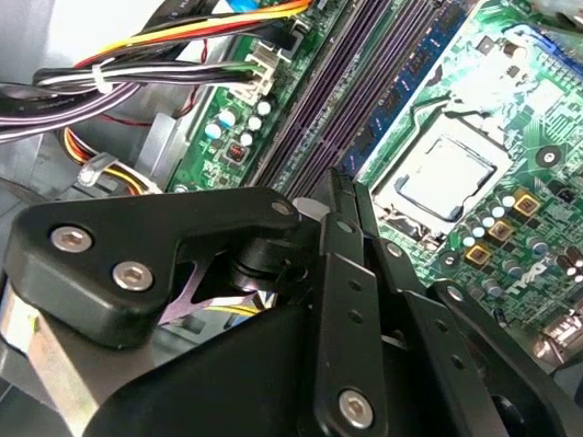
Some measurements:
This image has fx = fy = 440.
> If you measured from the camera, would the spot at pixel (201,207) or the spot at pixel (358,423) be closer?
A. the spot at pixel (201,207)
B. the spot at pixel (358,423)
B
> If you measured from the camera, would the spot at pixel (525,75) or the spot at pixel (330,317) be closer?
A. the spot at pixel (525,75)
B. the spot at pixel (330,317)
B
> If you measured from the camera, would the spot at pixel (54,163) or the spot at pixel (191,271) be closer?
A. the spot at pixel (191,271)
B. the spot at pixel (54,163)
A
